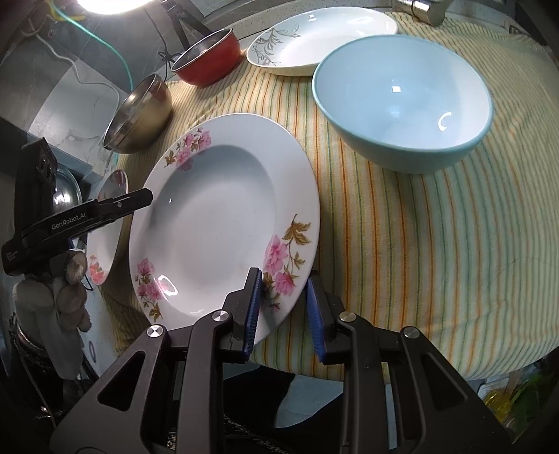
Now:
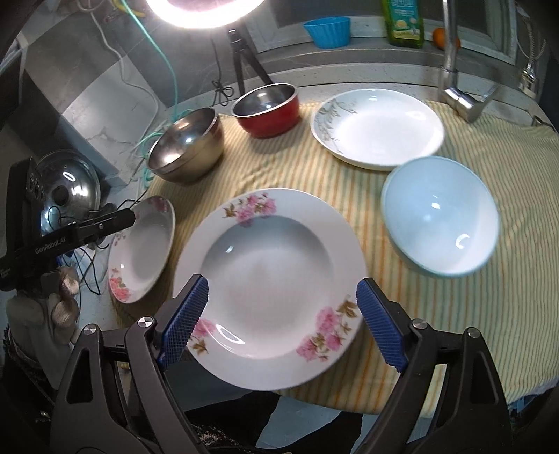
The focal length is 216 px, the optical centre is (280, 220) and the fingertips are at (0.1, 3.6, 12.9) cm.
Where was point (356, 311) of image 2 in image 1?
[308, 235]
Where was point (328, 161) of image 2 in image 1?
[270, 83]
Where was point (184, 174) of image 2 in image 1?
[137, 141]
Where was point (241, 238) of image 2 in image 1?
[183, 184]
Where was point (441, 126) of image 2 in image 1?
[394, 23]
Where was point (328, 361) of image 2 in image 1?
[282, 311]
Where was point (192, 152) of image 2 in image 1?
[136, 116]
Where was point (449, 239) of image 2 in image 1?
[428, 124]
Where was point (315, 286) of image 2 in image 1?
[261, 215]
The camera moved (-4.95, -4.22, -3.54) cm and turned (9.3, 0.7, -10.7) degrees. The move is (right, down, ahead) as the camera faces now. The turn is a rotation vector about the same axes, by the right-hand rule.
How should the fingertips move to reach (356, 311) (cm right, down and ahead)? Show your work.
In image 1: (308, 235)
Lens distortion: too large to triangulate
Depth ≈ 15.2 cm
Right of the camera ≈ 6.0 cm
Down from the camera ≈ 7.2 cm
From the fingertips = (right, down, depth) - fingertips = (6.0, 7.2, 15.2) - (0.1, 3.6, 12.9) = (5.9, 3.6, 2.3) cm
Between the fingers? no
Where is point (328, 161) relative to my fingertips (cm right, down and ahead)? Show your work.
In image 1: (270, 83)
Lens distortion: significant, but it mostly cancels in the depth
Without the rotation = (270, 83) rotated by (-9.3, -0.7, 10.7) degrees = (289, 128)
Shift in x = 289 - 328 = -39 px
Pixels from centre = 289 - 280 = 9 px
Depth = (focal length · move right - pixels from centre · move ahead) / shift = (216 · (-4.95) - 9 · (-3.54)) / (-39) = (-1069.2 - (-31.86)) / (-39) = -1037.34 / (-39) = 26.6 cm
Right of the camera ≈ 6.1 cm
Down from the camera ≈ -7.7 cm
From the fingertips = (right, down, depth) - fingertips = (6.1, -7.7, 26.6) - (0.1, 3.6, 12.9) = (6.0, -11.3, 13.7) cm
Between the fingers? no
